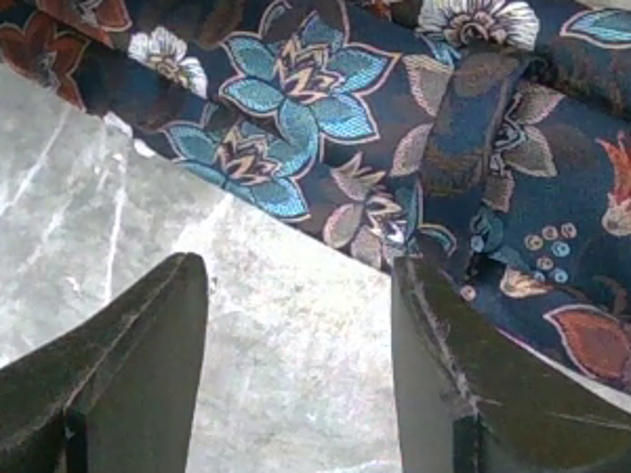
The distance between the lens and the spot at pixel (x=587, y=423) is 0.078 m.
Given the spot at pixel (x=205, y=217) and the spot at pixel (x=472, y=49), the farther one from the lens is the spot at pixel (x=205, y=217).
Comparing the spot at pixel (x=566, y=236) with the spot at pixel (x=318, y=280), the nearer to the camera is the spot at pixel (x=566, y=236).
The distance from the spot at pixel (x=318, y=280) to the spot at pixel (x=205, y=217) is 0.033 m.
